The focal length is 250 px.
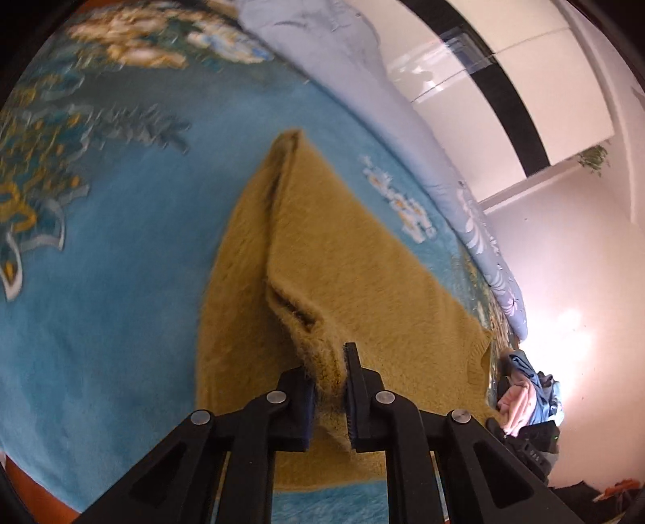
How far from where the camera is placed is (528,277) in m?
2.09

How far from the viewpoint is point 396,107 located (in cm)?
59.1

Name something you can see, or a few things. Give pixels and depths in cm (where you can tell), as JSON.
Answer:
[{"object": "teal-blue floral blanket", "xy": [101, 302]}, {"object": "light-blue duvet", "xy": [363, 81], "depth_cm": 47.7}, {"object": "mustard knit sweater", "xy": [363, 282], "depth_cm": 20.2}]

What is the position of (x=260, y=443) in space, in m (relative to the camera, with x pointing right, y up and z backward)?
(-0.018, -0.044, -0.056)

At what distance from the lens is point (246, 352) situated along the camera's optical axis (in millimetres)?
123

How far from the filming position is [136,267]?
0.11 m

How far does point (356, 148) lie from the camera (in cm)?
39.4

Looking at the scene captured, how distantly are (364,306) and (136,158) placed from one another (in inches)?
8.36

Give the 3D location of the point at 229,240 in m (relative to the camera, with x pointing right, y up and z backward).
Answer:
(-0.060, 0.027, -0.144)

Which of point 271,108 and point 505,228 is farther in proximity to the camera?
point 505,228

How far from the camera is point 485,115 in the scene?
1205 mm

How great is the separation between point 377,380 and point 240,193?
0.554 feet

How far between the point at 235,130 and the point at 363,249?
0.18m

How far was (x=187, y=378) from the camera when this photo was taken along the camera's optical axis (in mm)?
112

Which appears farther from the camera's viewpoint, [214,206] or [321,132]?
[321,132]

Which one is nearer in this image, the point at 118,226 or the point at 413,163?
the point at 118,226

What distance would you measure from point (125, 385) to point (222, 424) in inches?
2.76

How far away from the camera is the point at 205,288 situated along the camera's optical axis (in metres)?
0.14
